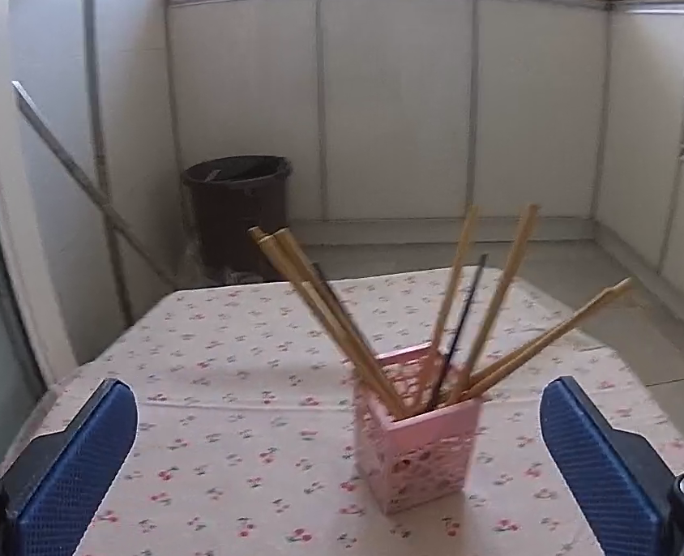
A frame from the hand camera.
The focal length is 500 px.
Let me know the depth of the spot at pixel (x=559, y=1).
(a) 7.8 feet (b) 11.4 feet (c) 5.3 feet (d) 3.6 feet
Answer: (d)
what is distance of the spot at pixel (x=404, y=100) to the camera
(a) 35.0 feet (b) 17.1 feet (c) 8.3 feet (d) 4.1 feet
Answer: (d)
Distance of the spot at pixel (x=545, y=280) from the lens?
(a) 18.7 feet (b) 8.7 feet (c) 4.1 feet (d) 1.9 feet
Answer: (c)
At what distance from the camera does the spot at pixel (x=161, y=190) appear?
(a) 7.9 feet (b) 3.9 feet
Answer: (b)
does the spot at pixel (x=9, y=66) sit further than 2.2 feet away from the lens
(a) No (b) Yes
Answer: (a)
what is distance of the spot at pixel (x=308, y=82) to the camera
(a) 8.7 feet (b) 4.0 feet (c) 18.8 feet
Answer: (b)
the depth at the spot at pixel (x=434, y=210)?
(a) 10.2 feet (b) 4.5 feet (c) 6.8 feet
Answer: (b)
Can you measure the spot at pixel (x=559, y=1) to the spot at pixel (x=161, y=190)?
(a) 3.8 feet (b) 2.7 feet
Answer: (a)
